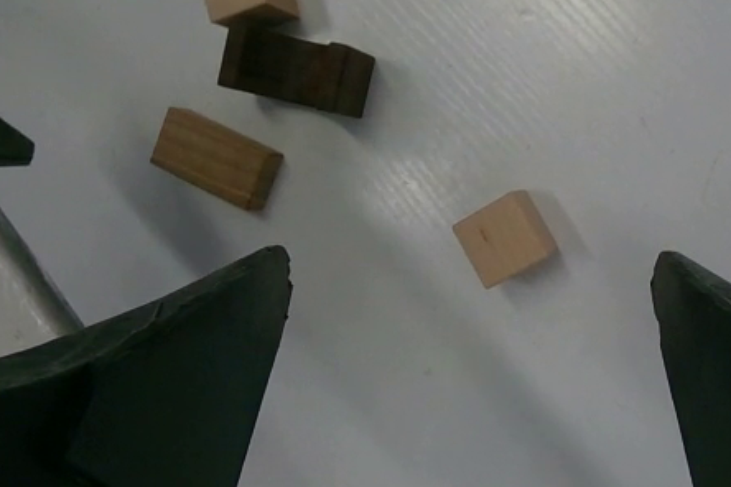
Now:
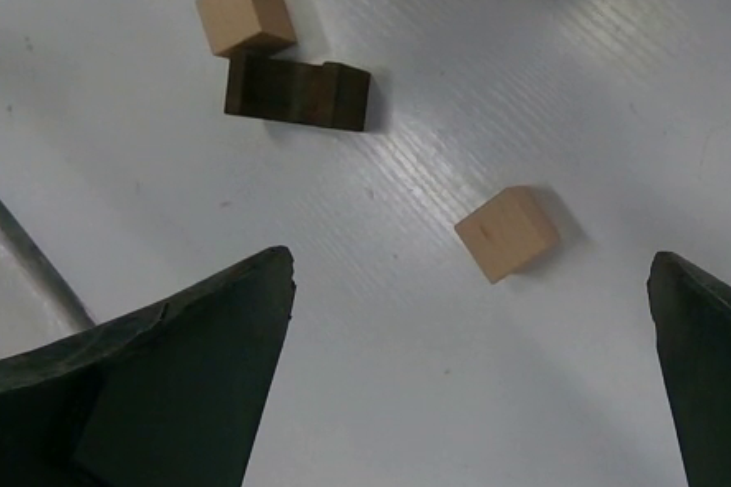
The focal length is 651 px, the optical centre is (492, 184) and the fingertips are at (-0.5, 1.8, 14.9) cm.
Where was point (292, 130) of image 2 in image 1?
[288, 109]
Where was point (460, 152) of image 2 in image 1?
[461, 149]
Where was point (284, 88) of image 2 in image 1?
[284, 64]
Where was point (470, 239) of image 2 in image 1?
[467, 241]
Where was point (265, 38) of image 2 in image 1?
[269, 10]
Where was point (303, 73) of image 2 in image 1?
[306, 51]
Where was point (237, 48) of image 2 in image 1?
[238, 17]
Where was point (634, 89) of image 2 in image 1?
[646, 103]
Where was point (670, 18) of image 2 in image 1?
[689, 36]
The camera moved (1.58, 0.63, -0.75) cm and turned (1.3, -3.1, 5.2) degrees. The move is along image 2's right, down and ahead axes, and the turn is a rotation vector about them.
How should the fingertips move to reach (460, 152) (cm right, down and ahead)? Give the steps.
Match in image 1: (461, 149)
Lens distortion: small
With the camera's turn undone = (461, 149) rotated by (-1.3, 3.1, -5.2) degrees = (494, 165)
Parallax in x = 494 - 460 = 34 px
Pixels from centre = 494 - 492 = 2 px
Depth = (focal length · move right - pixels from centre · move ahead) / parallax = (651 · 1.58 - 2 · (-0.75)) / 34 = (1028.58 - (-1.5)) / 34 = 1030.08 / 34 = 30.3 cm
Right of the camera = (x - centre x) · depth / focal length = (460 - 492) · 30.3 / 651 = -1.5 cm
Down from the camera = (y - centre y) · depth / focal length = (152 - 184) · 30.3 / 651 = -1.5 cm
From the fingertips = (right, down, depth) - fingertips = (-1.5, -1.5, 30.3) - (-0.5, 1.8, 14.9) = (-1.0, -3.3, 15.4) cm
Would the fingertips close on that exact spot? no
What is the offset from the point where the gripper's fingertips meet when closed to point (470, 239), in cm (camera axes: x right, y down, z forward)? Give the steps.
Match in image 1: (467, 241)
Lens distortion: small
With the camera's turn undone = (467, 241) rotated by (-1.3, 3.1, -5.2) degrees = (508, 256)
Parallax in x = 508 - 470 = 38 px
Pixels from centre = 508 - 492 = 16 px
Depth = (focal length · move right - pixels from centre · move ahead) / parallax = (651 · 1.58 - 16 · (-0.75)) / 38 = (1028.58 - (-12)) / 38 = 1040.58 / 38 = 27.4 cm
Right of the camera = (x - centre x) · depth / focal length = (470 - 492) · 27.4 / 651 = -0.9 cm
Down from the camera = (y - centre y) · depth / focal length = (239 - 184) · 27.4 / 651 = 2.3 cm
From the fingertips = (right, down, depth) - fingertips = (-0.9, 2.3, 27.4) - (-0.5, 1.8, 14.9) = (-0.4, 0.5, 12.5) cm
Would the fingertips close on that exact spot? no
